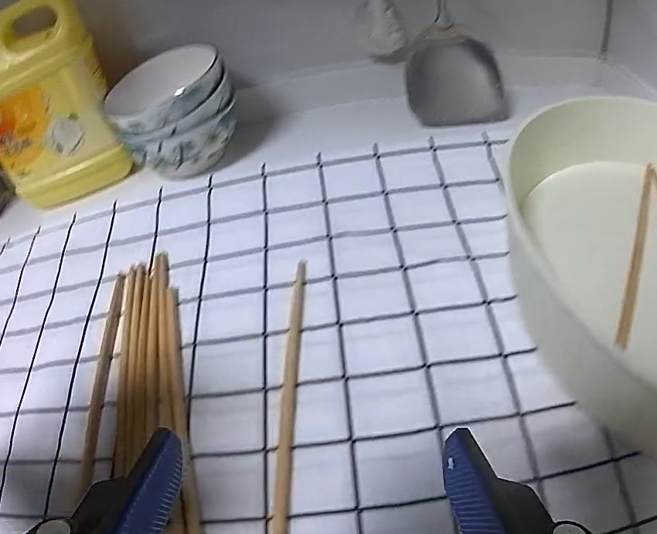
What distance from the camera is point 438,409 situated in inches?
9.59

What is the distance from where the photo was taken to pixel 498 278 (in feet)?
0.983

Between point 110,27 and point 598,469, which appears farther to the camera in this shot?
point 110,27

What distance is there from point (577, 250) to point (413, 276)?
11.1cm

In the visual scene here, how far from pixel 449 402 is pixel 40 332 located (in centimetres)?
30.7

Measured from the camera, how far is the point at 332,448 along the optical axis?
0.773 feet

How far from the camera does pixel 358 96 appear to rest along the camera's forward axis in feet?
1.607

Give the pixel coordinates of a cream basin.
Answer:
[566, 296]

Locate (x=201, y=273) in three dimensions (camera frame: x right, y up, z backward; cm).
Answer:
(-9.3, -0.4, -34.0)

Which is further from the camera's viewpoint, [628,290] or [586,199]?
[586,199]

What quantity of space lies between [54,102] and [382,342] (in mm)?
359

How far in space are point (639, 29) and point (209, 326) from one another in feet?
1.721

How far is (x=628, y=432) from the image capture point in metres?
0.193

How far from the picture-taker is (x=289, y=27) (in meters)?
0.438

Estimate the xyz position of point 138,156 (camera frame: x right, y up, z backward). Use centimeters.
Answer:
(-17.1, 10.4, -40.2)

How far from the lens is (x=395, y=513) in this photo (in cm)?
20.7

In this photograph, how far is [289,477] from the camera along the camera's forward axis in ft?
0.745

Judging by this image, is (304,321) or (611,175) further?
(611,175)
